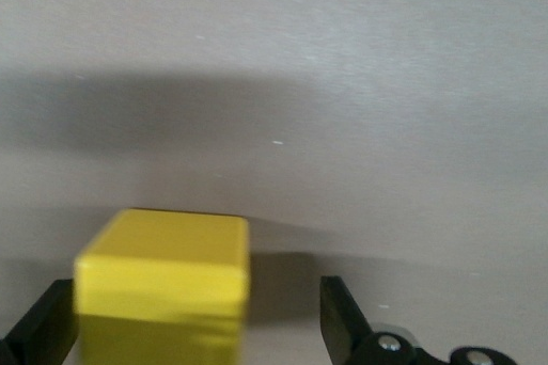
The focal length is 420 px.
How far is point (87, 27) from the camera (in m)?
0.16
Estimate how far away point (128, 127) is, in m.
0.16
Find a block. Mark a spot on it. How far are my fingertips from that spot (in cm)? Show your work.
Where the fingertips would meet: pixel (199, 290), depth ≈ 16.4 cm
Block: pixel (163, 276), depth ≈ 12.1 cm
Ahead = object depth - fingertip depth = 12.1 - 16.4 = -4.3 cm
Right of the fingertips ≈ -0.8 cm
Down from the fingertips ≈ -2.0 cm
Total distance = √(ahead² + right² + down²) = √((-4.3)² + (-0.8)² + (-2.0)²) = 4.8 cm
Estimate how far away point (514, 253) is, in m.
0.16
